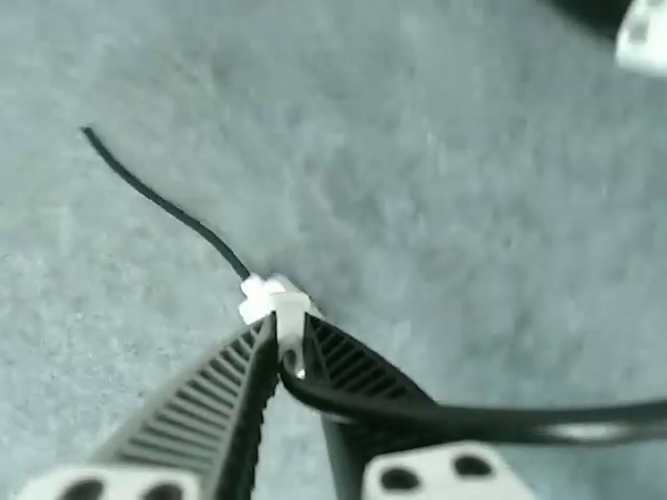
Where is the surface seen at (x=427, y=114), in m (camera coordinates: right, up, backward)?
(0.043, 0.054, -0.195)

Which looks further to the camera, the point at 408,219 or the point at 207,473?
the point at 408,219

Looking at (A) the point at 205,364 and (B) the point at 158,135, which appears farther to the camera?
(B) the point at 158,135

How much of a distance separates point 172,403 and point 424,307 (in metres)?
0.15

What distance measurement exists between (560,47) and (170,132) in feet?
0.53

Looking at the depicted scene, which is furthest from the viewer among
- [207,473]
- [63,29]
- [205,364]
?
[63,29]

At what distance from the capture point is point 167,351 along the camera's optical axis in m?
0.25

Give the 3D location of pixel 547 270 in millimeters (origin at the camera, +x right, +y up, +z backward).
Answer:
(99, -11, -211)

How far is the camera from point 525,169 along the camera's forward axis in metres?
0.20

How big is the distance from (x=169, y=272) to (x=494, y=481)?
0.638 feet

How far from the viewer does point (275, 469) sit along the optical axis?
27.4 centimetres

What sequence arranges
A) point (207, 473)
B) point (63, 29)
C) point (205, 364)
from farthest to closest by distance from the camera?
point (63, 29), point (205, 364), point (207, 473)

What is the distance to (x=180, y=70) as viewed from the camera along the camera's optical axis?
200 millimetres

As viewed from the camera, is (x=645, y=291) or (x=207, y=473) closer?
(x=207, y=473)

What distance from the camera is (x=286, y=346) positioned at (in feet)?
0.41

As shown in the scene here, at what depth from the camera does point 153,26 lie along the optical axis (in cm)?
19.6

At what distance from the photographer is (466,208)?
0.20m

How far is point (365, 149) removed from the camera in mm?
201

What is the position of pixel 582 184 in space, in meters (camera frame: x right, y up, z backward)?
(0.108, 0.026, -0.199)

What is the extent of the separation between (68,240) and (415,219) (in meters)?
0.17

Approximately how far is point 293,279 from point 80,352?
129 millimetres

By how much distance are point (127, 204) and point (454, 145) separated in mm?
151

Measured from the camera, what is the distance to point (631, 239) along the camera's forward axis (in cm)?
20.5
